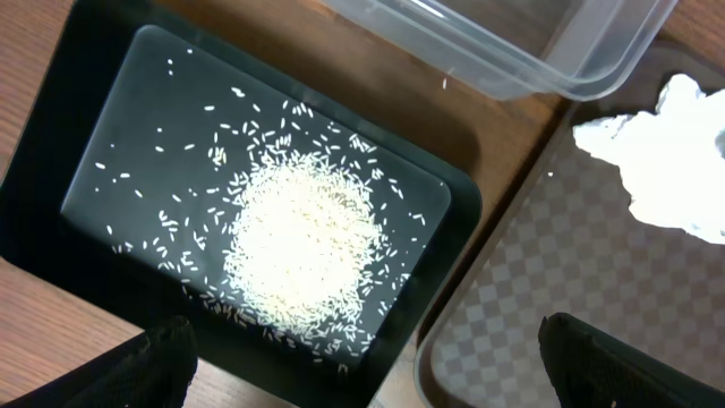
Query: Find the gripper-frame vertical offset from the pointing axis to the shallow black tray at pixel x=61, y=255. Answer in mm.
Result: Down: 72 mm.
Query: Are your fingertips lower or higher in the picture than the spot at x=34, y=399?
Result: Higher.
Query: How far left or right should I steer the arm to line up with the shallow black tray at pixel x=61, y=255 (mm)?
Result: Left: 211 mm.
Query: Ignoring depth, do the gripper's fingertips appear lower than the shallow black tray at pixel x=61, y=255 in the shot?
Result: Yes.
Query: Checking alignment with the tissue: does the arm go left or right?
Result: Right.
